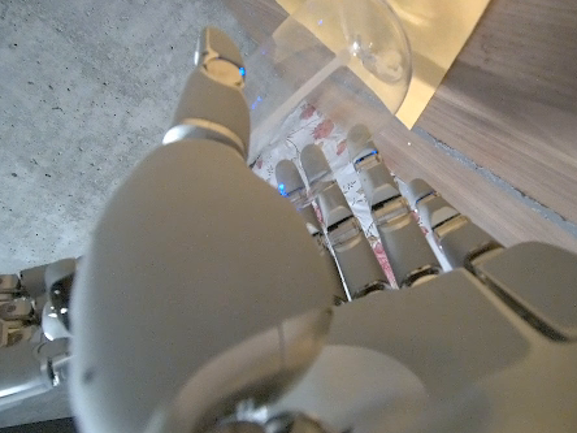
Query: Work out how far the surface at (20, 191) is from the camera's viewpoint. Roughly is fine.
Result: 75 cm
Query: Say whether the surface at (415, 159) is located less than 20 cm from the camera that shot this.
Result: nope
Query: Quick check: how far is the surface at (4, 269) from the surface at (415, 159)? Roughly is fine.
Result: 105 cm
